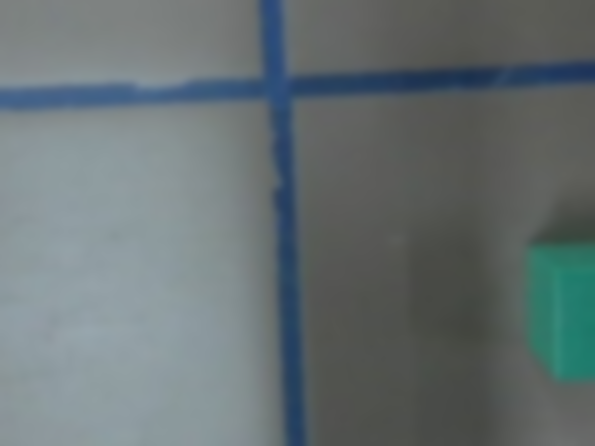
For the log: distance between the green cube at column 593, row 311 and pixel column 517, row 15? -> ~13.5 cm.
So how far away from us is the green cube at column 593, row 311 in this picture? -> ~41.5 cm.
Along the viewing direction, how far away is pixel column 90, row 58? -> ~43.6 cm.
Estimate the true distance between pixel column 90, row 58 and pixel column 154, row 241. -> ~8.7 cm.
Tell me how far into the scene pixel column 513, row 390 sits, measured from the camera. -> ~47.4 cm.
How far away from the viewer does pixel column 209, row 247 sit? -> ~45.5 cm.
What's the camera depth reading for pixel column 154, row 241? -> ~45.4 cm.
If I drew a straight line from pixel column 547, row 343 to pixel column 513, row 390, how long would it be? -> ~4.9 cm.
